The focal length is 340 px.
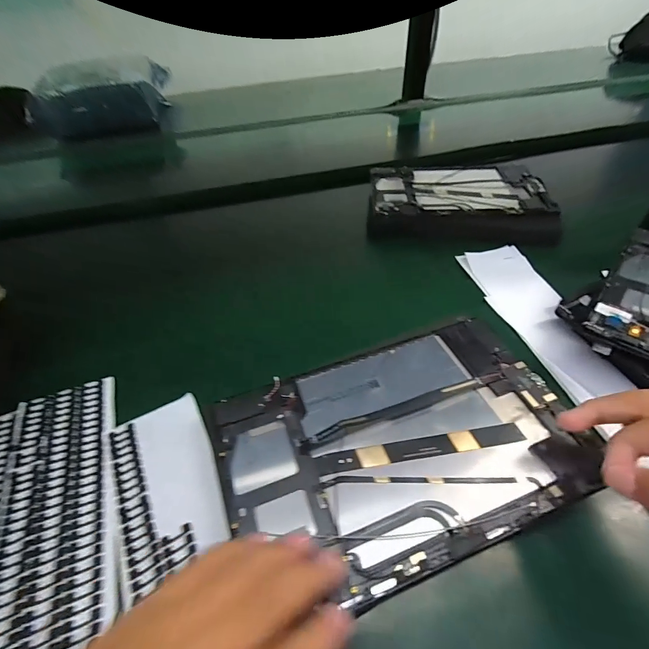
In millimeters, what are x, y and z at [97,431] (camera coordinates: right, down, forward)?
(-183, 86, 276)

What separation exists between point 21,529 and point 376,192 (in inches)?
20.04

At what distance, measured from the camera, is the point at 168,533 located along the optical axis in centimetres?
22.4

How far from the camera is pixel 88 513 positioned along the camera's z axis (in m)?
0.235

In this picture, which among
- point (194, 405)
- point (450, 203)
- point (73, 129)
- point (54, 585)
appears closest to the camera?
point (54, 585)

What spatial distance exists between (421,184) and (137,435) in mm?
485

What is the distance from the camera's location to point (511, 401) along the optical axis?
252 millimetres

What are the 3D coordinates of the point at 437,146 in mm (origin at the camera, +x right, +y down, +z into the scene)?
(695, -1101, 2118)

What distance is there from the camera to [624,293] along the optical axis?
277mm

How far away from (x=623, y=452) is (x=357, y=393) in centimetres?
15.6

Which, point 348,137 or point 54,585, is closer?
point 54,585

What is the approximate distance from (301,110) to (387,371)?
2.655 ft

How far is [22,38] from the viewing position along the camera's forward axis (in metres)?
1.300

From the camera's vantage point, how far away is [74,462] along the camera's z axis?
0.257m

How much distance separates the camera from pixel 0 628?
0.192 meters

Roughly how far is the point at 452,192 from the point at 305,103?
0.543 m

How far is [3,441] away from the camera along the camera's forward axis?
0.266 meters

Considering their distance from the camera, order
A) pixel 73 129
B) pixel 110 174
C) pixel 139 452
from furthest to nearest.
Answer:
pixel 110 174
pixel 73 129
pixel 139 452

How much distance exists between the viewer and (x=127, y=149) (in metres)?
0.841

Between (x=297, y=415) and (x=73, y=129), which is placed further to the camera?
(x=73, y=129)

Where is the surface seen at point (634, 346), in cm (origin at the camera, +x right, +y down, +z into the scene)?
(22.3, 1.6, 24.7)

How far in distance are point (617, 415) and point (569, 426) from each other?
24mm

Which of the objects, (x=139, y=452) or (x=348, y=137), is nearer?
(x=139, y=452)
